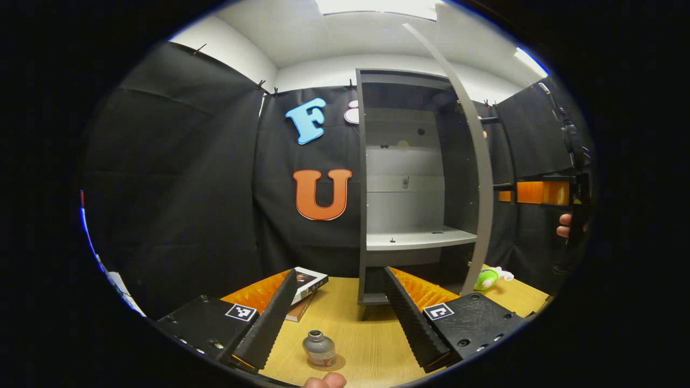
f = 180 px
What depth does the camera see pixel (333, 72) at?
~1279 mm

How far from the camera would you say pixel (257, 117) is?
~887 mm

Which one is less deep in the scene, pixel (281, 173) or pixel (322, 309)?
pixel (322, 309)

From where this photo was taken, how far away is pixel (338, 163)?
~885 mm

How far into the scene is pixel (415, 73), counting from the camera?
~413 mm

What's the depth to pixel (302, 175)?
~884 mm

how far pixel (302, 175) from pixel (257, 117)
~546 mm

